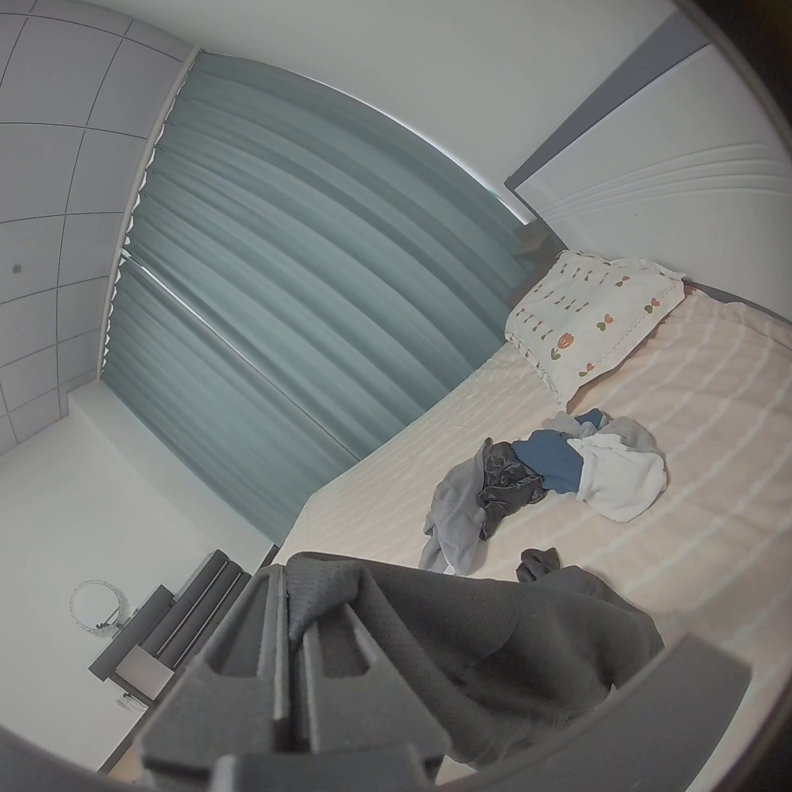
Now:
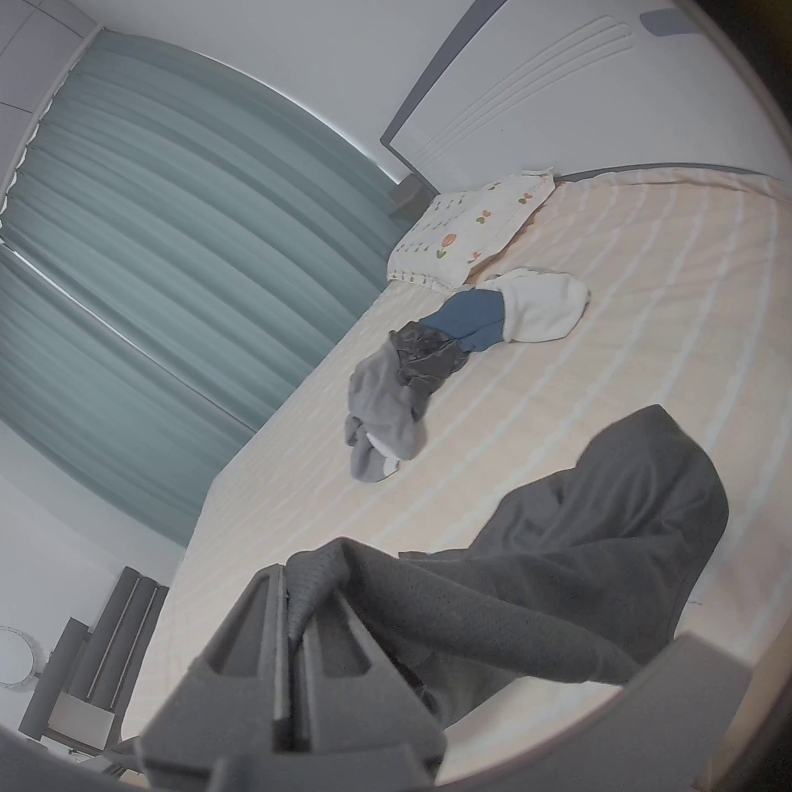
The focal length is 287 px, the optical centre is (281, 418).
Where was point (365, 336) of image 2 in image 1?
[471, 404]
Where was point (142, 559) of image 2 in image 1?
[234, 546]
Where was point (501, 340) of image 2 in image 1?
[575, 496]
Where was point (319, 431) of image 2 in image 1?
[408, 499]
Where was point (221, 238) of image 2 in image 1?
[339, 273]
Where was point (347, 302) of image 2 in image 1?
[462, 346]
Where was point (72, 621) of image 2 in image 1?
[161, 588]
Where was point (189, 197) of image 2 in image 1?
[307, 229]
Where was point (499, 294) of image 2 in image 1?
[580, 458]
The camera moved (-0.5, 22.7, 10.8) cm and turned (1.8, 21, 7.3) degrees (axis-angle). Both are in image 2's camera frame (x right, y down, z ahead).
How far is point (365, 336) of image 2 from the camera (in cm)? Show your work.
Same point in image 1: (471, 404)
Lens distortion: too large to triangulate
Depth by eye ≈ 105.5 cm
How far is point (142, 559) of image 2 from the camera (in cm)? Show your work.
Same point in image 1: (234, 546)
Lens distortion: too large to triangulate
Depth by eye ≈ 237.9 cm
